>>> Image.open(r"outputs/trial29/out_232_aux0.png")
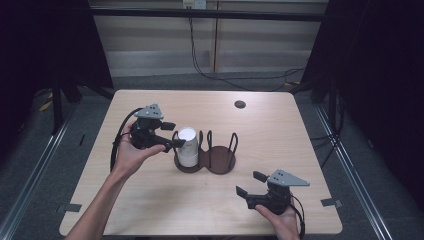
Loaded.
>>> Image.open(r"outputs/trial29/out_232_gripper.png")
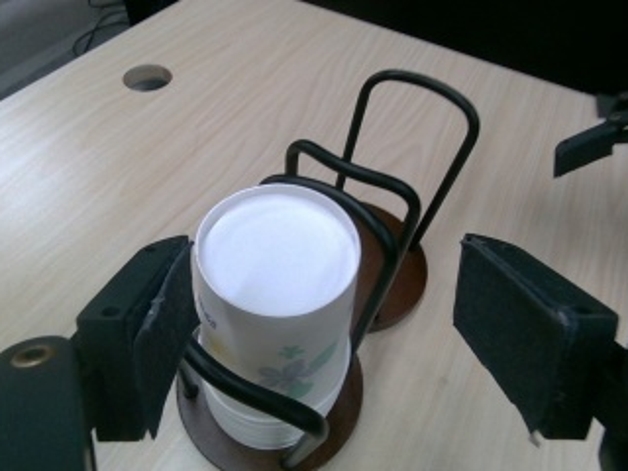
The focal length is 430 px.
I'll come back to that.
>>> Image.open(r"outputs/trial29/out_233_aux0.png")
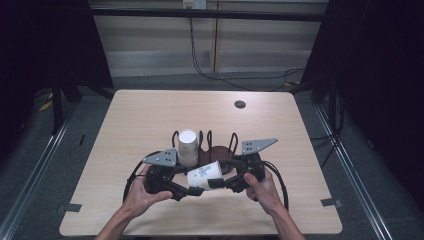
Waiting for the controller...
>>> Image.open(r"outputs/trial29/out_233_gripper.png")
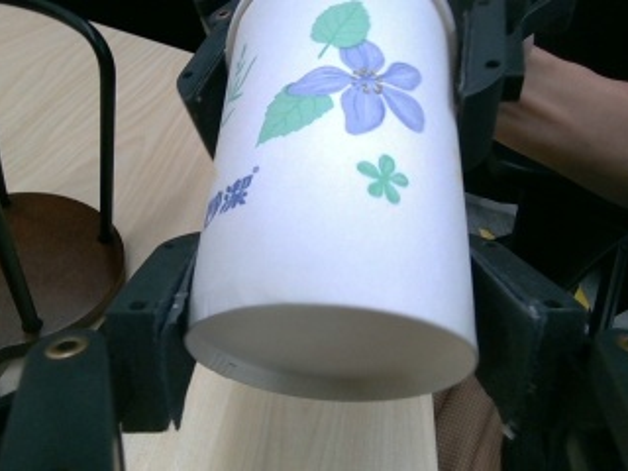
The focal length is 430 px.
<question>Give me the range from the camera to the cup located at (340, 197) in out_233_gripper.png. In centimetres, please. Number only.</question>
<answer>6.2</answer>
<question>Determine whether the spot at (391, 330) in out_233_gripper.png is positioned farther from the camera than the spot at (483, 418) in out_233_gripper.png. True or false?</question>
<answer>False</answer>
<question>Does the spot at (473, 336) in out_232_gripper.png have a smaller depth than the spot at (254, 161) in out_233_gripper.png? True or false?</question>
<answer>False</answer>
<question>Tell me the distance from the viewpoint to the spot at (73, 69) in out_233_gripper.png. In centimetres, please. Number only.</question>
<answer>38.4</answer>
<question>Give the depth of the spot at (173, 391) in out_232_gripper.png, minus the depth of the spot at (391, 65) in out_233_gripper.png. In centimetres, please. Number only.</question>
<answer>16.3</answer>
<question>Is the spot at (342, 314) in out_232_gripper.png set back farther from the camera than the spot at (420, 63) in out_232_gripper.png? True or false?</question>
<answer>False</answer>
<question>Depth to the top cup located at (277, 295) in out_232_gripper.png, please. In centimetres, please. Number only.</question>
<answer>13.1</answer>
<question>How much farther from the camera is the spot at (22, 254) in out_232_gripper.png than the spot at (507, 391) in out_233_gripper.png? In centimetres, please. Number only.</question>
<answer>21.3</answer>
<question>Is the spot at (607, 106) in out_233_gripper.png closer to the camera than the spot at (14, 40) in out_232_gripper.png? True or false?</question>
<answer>True</answer>
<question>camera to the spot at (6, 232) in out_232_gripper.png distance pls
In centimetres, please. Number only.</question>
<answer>29.4</answer>
